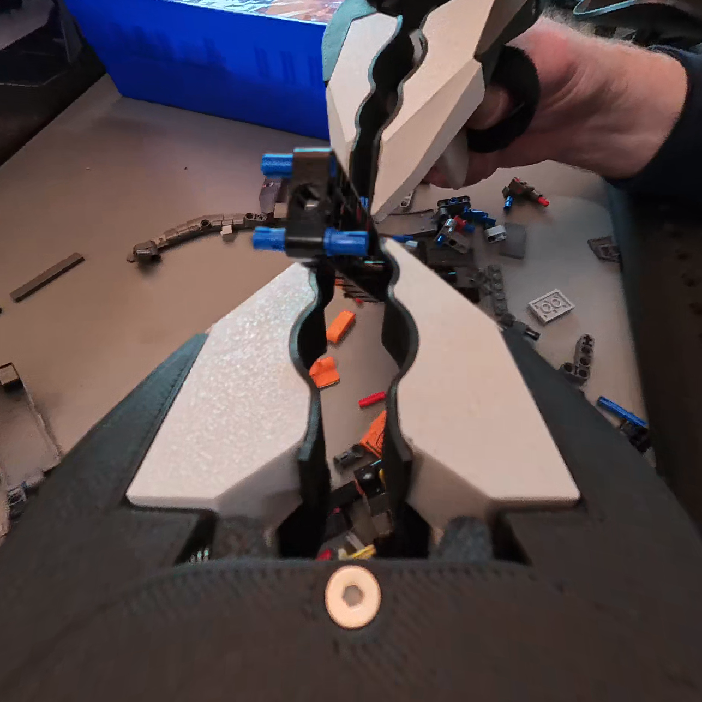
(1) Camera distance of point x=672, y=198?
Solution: 28.7 cm.
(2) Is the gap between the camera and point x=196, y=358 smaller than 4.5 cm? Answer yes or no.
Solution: No.
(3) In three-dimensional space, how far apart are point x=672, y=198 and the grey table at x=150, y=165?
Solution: 40.3 cm.
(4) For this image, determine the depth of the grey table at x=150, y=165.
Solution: 35.9 cm.
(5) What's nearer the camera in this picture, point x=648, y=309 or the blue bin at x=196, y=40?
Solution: Point x=648, y=309.
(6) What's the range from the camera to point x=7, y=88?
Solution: 35.1 cm.
